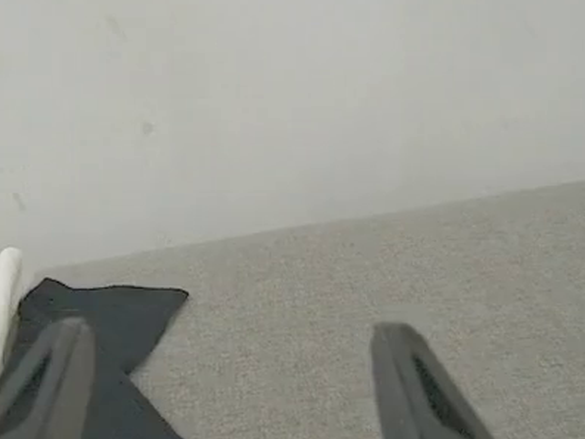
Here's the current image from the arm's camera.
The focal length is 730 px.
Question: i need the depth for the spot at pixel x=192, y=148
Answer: 62.4 centimeters

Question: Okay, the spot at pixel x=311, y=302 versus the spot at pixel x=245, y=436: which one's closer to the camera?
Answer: The spot at pixel x=245, y=436

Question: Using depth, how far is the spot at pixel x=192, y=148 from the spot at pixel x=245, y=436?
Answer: 34.7 centimeters

